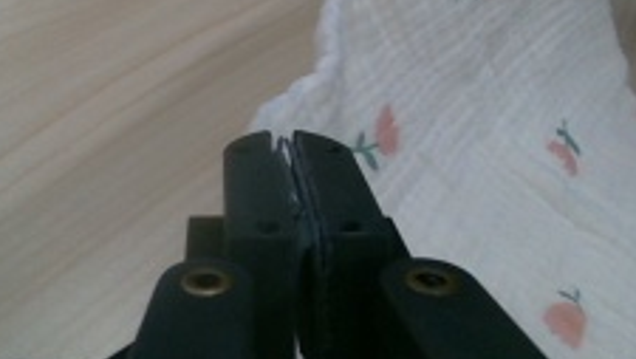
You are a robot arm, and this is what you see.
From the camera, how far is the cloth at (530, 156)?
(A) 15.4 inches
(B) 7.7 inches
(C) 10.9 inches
C
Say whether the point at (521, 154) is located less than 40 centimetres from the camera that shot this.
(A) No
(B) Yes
B
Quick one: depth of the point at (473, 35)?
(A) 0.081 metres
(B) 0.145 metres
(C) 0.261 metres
C
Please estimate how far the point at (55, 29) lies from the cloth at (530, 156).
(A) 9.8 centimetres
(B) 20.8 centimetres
B
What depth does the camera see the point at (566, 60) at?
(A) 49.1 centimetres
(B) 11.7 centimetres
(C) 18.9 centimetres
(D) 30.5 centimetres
D
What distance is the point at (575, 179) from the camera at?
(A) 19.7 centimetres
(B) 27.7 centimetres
B
